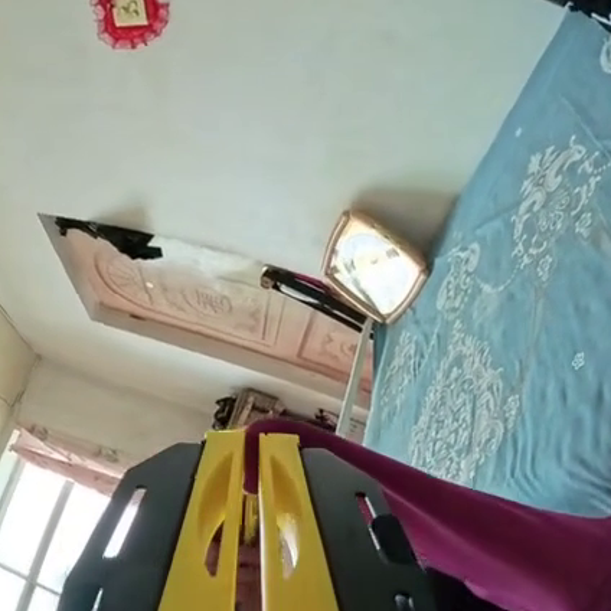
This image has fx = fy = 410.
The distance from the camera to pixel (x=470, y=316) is 50.8in.
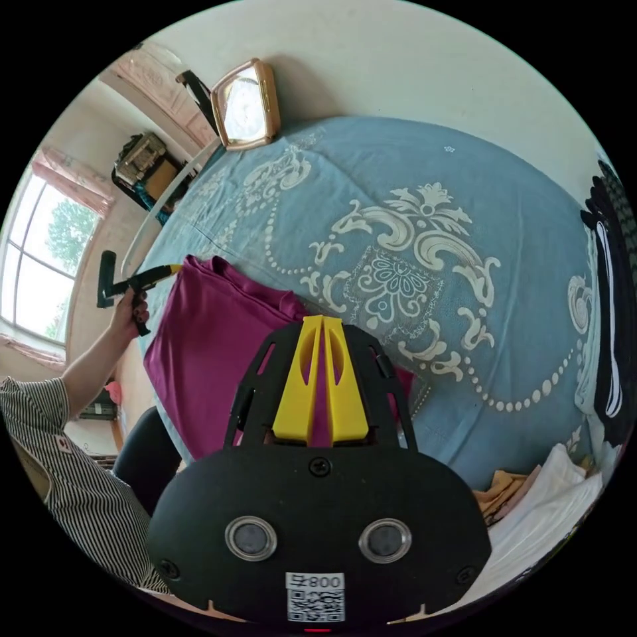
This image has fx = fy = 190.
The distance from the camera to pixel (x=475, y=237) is 10.1in.
